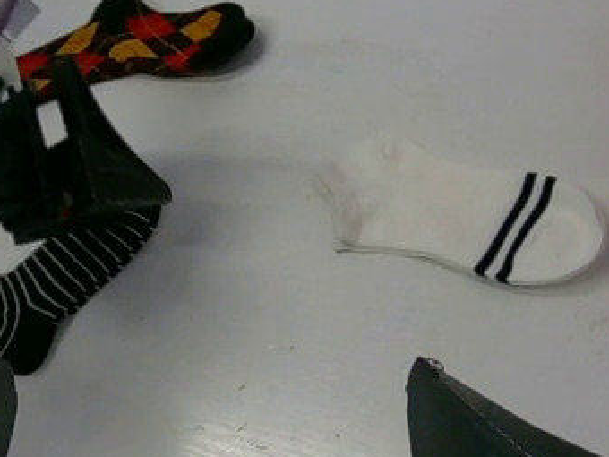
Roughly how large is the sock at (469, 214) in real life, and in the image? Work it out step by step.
Actual size ≈ 18.9 cm
Edges: (321, 184), (602, 242)
Size in pixels = √((602 - 321)² + (242 - 184)²) = 287 px
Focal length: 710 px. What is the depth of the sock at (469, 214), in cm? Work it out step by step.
Depth = focal length · actual size / size in pixels = 710 · 18.9 / 287 = 46.8 cm
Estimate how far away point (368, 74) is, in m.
0.549
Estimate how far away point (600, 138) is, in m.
0.448
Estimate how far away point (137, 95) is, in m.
0.641
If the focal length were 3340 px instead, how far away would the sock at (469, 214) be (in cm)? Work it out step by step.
Depth = focal length · actual size / size in pixels = 3340 · 18.9 / 287 = 220.0 cm
